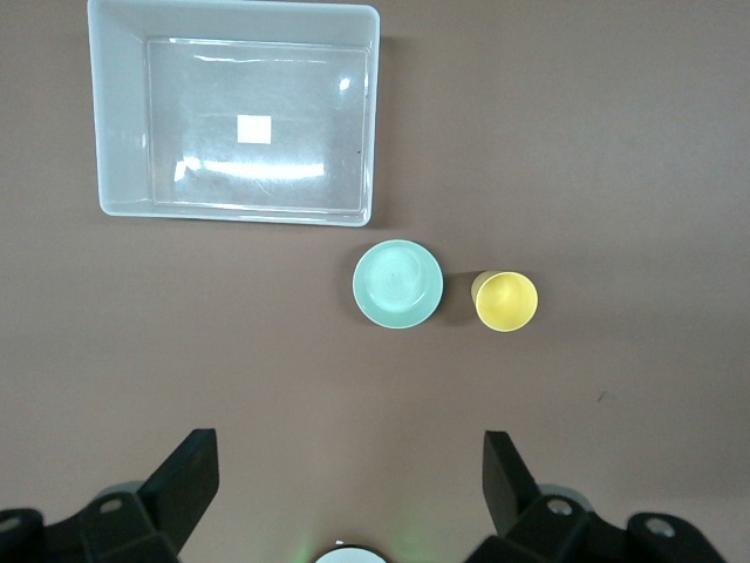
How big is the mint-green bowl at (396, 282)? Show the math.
Physical size ≈ 12.2 cm
Edges: (353, 283), (442, 283)
Size in pixels = 442 - 353 = 89 px
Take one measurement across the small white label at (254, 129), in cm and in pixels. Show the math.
Physical size ≈ 4.6 cm
Edges: (237, 129), (271, 129)
Size in pixels = 271 - 237 = 34 px
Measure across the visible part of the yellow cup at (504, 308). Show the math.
Physical size ≈ 7.7 cm
Edges: (504, 272), (504, 331)
Size in pixels = 331 - 272 = 59 px
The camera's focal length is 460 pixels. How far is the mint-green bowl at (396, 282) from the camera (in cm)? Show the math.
Distance from the camera = focal length × physical size / size in pixels = 460 × 12.2 / 89 = 63.1 cm
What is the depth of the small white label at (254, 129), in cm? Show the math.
Distance from the camera = focal length × physical size / size in pixels = 460 × 4.6 / 34 = 62.2 cm
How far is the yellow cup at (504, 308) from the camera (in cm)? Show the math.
Distance from the camera = focal length × physical size / size in pixels = 460 × 7.7 / 59 = 60.0 cm
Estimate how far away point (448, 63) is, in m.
0.60
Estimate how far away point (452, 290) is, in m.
0.65
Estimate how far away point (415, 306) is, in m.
0.65
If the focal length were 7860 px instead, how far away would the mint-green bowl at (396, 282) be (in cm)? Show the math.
Distance from the camera = focal length × physical size / size in pixels = 7860 × 12.2 / 89 = 1077.4 cm
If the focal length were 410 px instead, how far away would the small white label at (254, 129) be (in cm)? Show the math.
Distance from the camera = focal length × physical size / size in pixels = 410 × 4.6 / 34 = 55.5 cm
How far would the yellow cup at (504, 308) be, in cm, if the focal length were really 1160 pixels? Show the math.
Distance from the camera = focal length × physical size / size in pixels = 1160 × 7.7 / 59 = 151.4 cm
